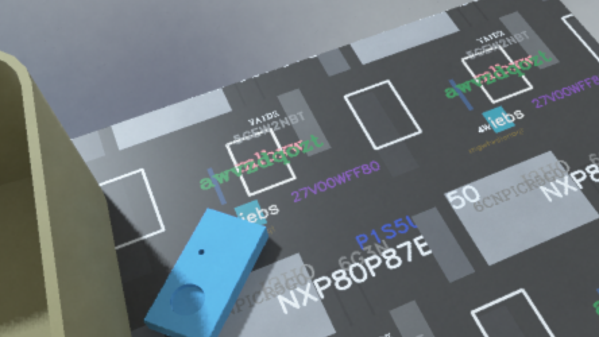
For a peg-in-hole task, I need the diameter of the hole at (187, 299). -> 2 cm
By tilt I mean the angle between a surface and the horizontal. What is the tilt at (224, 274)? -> 0°
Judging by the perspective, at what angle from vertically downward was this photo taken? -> 36°
